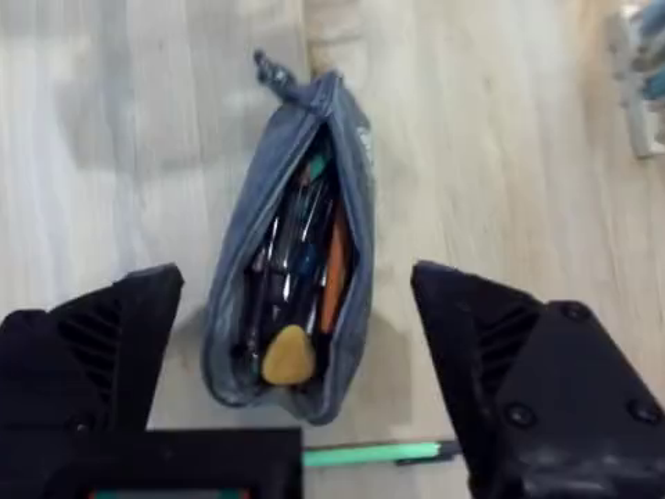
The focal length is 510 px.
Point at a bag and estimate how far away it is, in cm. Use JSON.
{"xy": [317, 112], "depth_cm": 30.2}
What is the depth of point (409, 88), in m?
0.409
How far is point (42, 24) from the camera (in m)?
0.384
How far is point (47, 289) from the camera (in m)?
0.368
